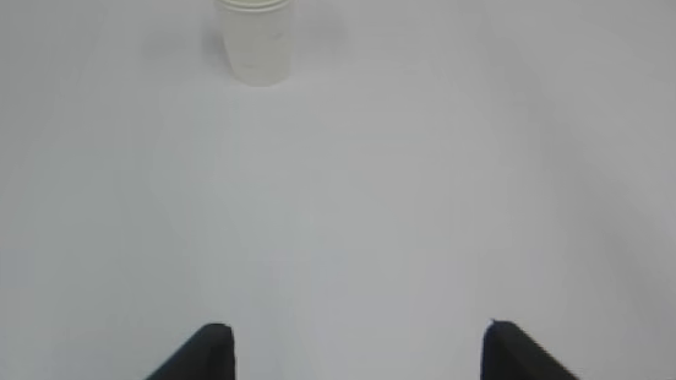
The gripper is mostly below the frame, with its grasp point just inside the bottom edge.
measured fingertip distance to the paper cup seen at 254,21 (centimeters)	40.2
